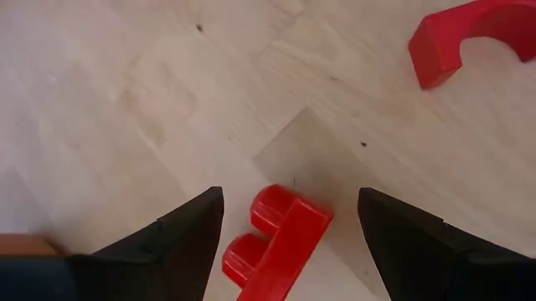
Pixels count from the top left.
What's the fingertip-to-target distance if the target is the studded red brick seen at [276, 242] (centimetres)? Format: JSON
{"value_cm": 3.3}
